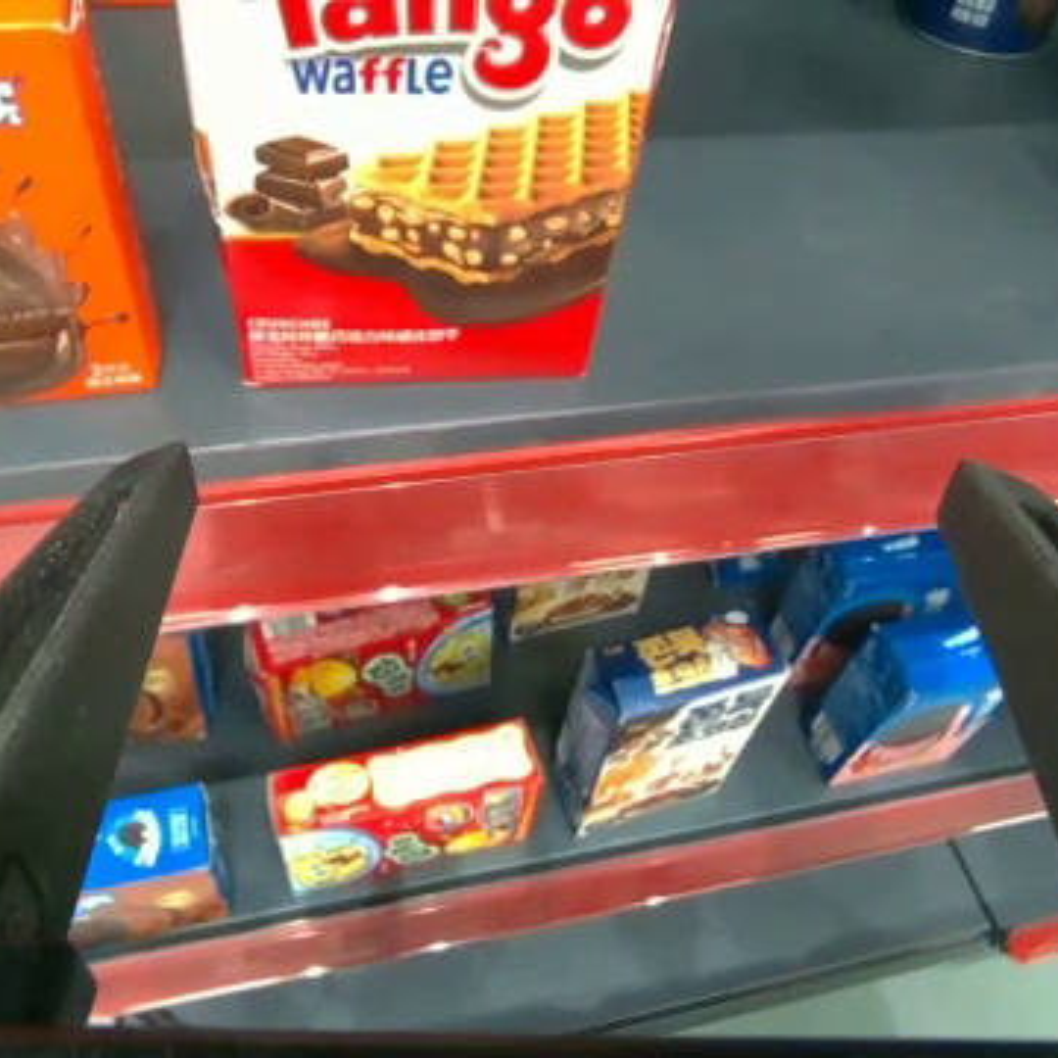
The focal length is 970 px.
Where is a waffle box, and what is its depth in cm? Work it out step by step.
Location: (421, 127)
Edges: (213, 192), (627, 192)
Apparent size = 627 - 213 = 414 px
Real size: about 9.3 cm
Depth = focal length * real size / apparent size = 970 * 9.3 / 414 = 21.8 cm
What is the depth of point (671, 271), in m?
0.308
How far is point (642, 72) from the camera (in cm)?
20.1
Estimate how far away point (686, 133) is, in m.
0.361
